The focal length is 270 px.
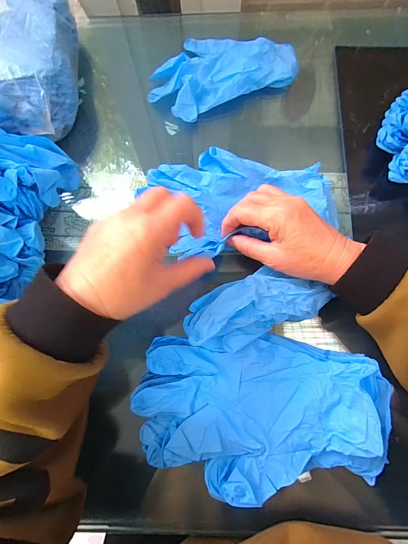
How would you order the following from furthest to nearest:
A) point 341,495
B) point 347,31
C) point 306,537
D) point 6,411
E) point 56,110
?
point 347,31 > point 56,110 > point 341,495 > point 306,537 > point 6,411

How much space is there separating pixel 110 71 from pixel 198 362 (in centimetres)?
70.0

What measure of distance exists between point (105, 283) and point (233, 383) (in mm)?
159

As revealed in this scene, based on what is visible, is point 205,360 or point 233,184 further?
point 233,184

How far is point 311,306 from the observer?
0.279m

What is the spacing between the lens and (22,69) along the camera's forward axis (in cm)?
31.2

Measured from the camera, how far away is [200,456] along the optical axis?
25.4 cm

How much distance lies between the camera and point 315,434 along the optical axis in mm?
247

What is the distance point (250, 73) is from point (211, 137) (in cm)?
43.9

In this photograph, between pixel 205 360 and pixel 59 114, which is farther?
pixel 59 114

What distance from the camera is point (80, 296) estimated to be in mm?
187

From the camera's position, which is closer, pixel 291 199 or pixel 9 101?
pixel 291 199

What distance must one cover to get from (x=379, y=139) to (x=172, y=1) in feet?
1.400

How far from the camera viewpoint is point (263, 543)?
22.2 cm

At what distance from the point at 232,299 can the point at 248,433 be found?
123 mm

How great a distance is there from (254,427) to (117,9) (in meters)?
0.695

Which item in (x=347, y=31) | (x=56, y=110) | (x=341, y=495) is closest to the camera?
(x=341, y=495)

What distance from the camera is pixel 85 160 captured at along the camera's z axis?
42.7cm

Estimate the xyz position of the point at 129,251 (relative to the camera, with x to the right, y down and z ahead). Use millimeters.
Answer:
(-54, -15, 193)

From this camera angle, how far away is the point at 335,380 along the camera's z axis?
0.822ft

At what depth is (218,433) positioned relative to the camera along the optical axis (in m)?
0.250

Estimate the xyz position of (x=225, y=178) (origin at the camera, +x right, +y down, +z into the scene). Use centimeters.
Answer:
(2.6, -11.3, 32.4)

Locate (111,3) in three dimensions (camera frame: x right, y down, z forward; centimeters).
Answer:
(-16.5, -48.0, 47.5)
